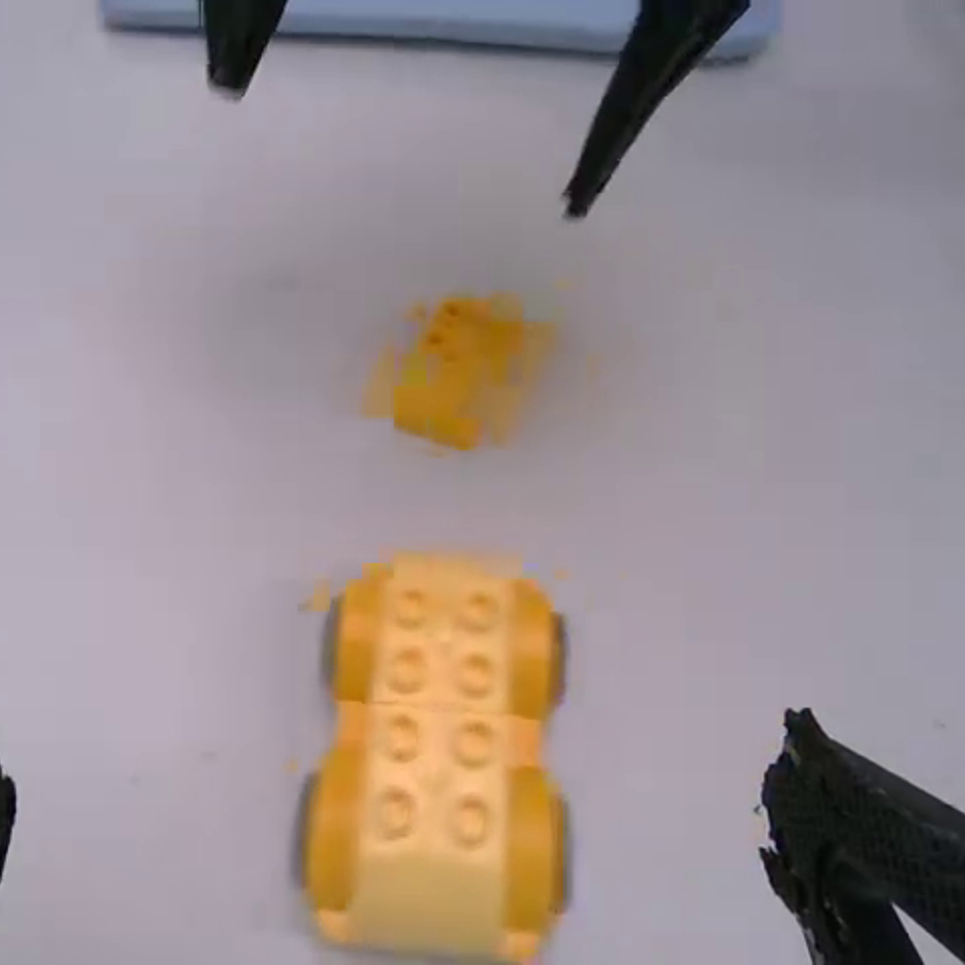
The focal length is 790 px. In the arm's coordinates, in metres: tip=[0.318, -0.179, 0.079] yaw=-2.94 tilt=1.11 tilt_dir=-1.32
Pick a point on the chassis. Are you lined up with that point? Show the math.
Chassis: at (441, 775)
Where the gripper would land if lowered straight down: (423, 900)
Error right in the image ~ 0.005 m
Error up in the image ~ 0.024 m
Image right, in the arm's axes = (cos(yaw), sin(yaw)) = (cos(-2.94), sin(-2.94)) = (-0.980, -0.200)
Image up, in the arm's axes = (-sin(yaw), cos(yaw)) = (0.200, -0.980)
Move = error right * image right + error up * image up = 0.005 * (-0.980, -0.200) + 0.024 * (0.200, -0.980) = (0.000, -0.025) m
New position = tip + move = (0.318, -0.179) + (0.000, -0.025) = (0.318, -0.204) m
Distance to move = sqrt(0.000**2 + (-0.025)**2) = 0.025 m
Lined up (within 0.02 m)? 0.025 >= 0.02, so no
